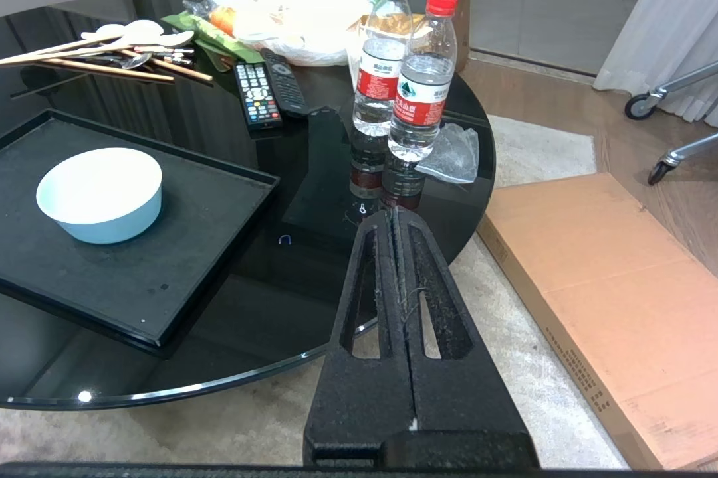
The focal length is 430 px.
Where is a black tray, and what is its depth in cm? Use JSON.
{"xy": [129, 284], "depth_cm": 42.0}
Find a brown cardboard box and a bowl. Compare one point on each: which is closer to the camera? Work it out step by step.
Brown cardboard box: pixel (667, 349), depth ≈ 85.4 cm
Bowl: pixel (100, 188), depth ≈ 49.1 cm
Comparison: 49.1 < 85.4
Closer: bowl
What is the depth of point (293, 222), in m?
0.505
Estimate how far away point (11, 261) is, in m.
0.418
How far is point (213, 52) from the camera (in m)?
0.766
